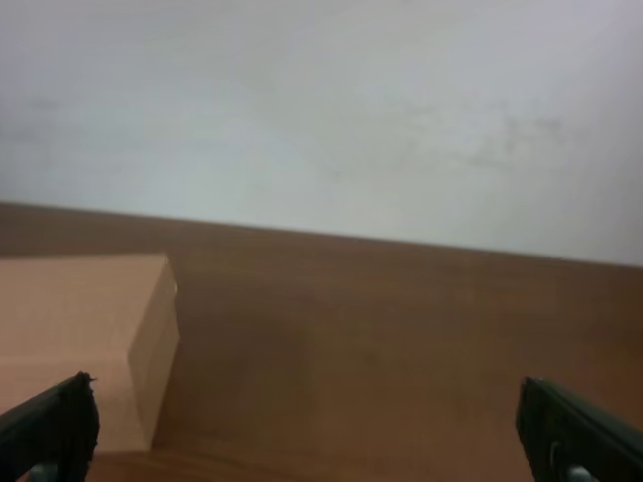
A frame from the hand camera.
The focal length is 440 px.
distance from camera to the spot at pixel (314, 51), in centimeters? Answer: 56.0
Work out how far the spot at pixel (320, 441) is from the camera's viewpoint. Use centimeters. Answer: 34.9
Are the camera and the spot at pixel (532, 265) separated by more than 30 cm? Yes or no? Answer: Yes
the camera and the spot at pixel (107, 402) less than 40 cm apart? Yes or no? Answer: Yes
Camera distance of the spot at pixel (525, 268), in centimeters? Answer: 60.6
